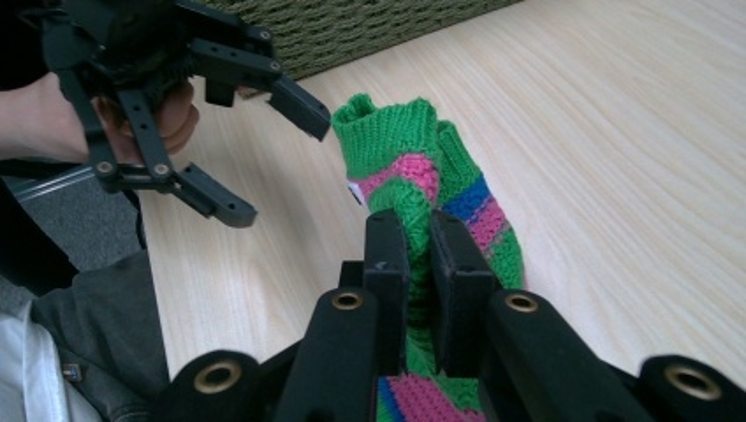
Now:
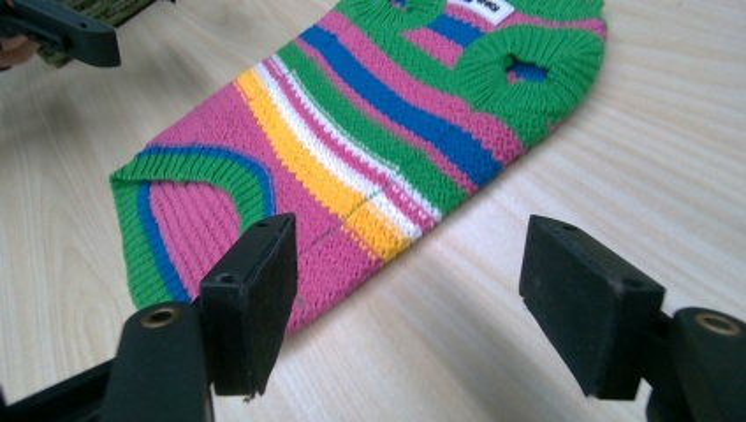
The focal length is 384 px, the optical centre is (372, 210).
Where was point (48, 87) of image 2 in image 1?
[232, 116]
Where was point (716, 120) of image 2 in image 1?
out of view
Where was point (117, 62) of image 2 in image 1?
hidden
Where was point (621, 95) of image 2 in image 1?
out of view
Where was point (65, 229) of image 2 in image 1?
[266, 290]
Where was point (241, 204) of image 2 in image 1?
hidden
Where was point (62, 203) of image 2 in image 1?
[260, 258]
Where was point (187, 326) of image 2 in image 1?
on the gripper
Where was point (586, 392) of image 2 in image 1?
on the gripper
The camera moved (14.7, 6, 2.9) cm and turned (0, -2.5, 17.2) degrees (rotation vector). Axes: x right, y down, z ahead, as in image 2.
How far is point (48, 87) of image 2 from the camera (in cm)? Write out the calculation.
Match in image 1: (232, 116)
Lens distortion: small
Corrected for the turn = (232, 116) rotated by (0, 2.5, -17.2) degrees = (229, 160)
Disparity in x = 229 - 48 = 181 px
Pixels from centre = 229 - 372 = -143 px
Depth = (focal length · move right - pixels from centre · move ahead) / disparity = (384 · 14.7 - (-143) · 2.9) / 181 = (5644.8 - (-414.7)) / 181 = 6059.5 / 181 = 33.5 cm
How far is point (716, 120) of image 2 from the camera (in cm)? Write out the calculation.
Match in image 1: out of view, so can't triangulate
Depth by eye ≈ 15.1 cm
